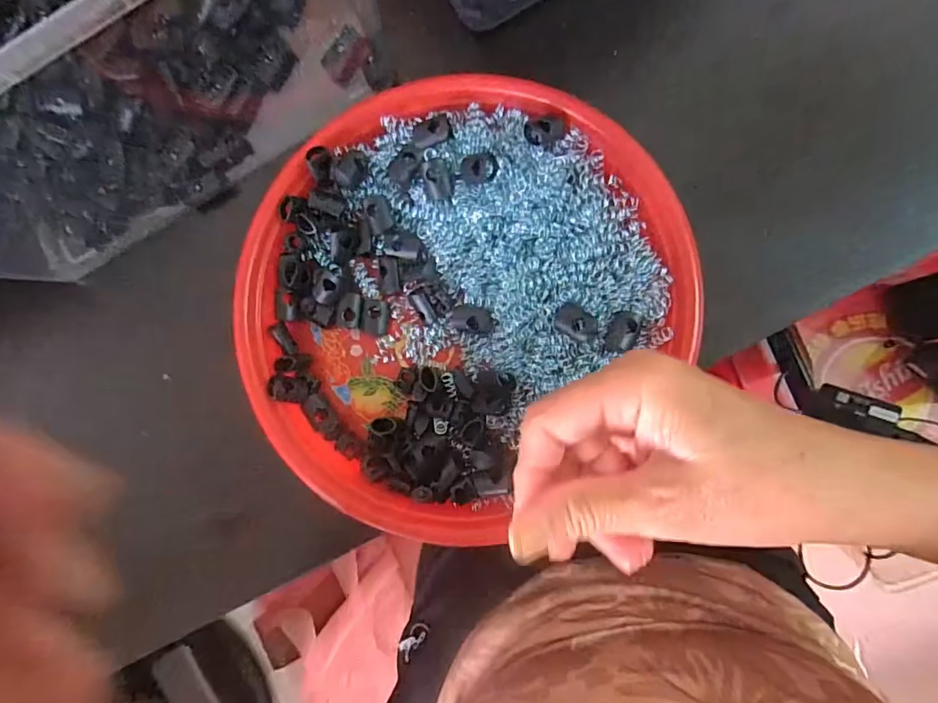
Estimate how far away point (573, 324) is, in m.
0.244
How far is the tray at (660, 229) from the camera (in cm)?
26.6
